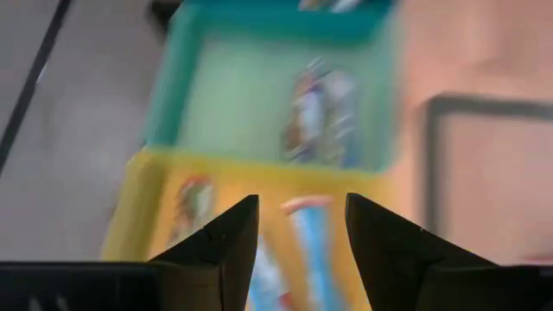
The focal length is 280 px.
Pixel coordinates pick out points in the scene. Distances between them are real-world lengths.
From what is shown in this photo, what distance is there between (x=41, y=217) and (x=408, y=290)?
1287 millimetres

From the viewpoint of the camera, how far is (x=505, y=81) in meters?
0.34

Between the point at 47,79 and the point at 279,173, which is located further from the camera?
the point at 47,79

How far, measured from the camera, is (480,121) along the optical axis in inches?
12.81

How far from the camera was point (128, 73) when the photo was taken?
1.14 m

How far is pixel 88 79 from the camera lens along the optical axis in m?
1.15

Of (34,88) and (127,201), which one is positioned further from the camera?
(34,88)

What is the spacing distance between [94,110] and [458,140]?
4.053ft

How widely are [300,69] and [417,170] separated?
0.627ft

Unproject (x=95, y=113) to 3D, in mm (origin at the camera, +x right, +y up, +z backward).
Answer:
(-727, 178, -1098)

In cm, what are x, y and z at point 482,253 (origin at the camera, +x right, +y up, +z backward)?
(20.9, -9.8, -28.4)

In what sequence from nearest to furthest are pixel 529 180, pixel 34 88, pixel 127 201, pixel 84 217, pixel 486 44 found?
pixel 127 201 → pixel 529 180 → pixel 486 44 → pixel 84 217 → pixel 34 88

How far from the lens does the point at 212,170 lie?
32.4cm

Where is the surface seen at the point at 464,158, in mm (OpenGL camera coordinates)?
(211, 0, -315)

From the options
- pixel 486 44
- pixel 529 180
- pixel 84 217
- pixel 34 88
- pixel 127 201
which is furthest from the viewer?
pixel 34 88

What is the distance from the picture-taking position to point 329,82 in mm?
359

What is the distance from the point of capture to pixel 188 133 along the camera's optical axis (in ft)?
1.16

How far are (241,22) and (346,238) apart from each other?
0.976ft

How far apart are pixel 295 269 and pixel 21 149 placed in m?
1.29

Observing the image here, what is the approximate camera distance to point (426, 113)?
336 millimetres

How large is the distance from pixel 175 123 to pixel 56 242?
3.101 ft

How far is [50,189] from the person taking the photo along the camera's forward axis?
101.7cm

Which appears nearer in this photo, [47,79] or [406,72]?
[406,72]
